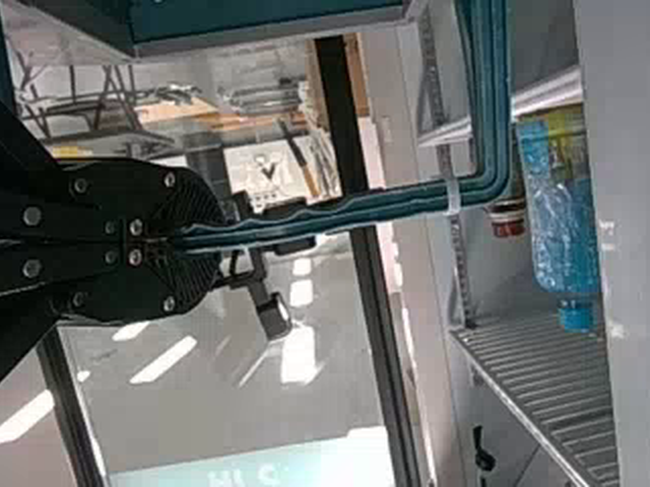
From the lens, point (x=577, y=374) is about 46.5 centimeters away.
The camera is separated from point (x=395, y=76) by 61.6 centimeters.
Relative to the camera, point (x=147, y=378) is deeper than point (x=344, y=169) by 10.2 centimeters.
